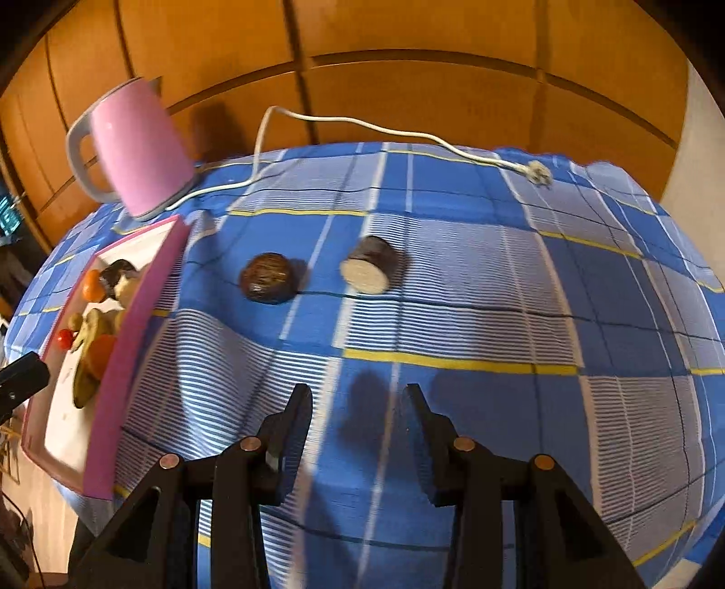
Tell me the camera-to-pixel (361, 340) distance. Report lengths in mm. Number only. 181
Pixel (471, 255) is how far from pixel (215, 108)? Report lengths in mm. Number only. 517
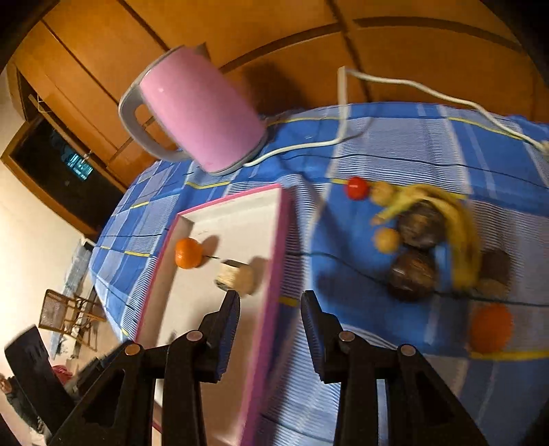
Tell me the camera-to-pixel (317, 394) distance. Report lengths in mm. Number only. 131
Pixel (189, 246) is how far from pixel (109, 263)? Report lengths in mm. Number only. 441
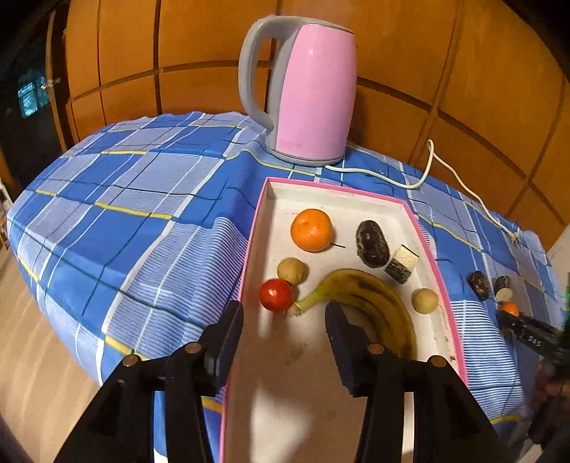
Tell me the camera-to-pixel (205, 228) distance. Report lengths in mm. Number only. 229
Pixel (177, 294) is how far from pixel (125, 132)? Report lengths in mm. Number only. 577
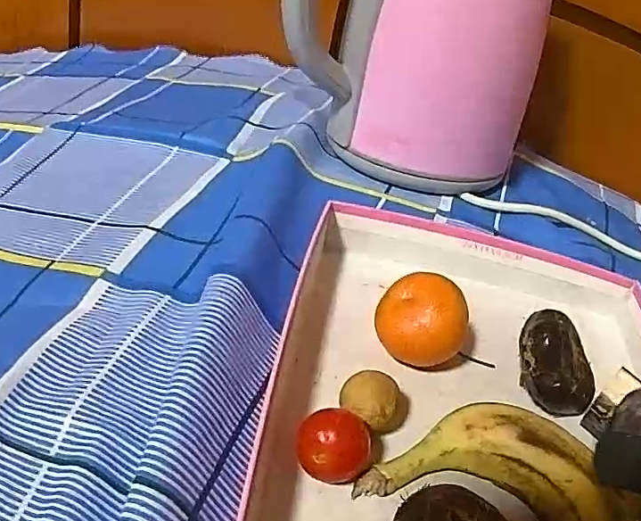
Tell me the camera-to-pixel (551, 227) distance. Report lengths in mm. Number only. 367
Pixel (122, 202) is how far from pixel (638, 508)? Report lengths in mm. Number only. 323
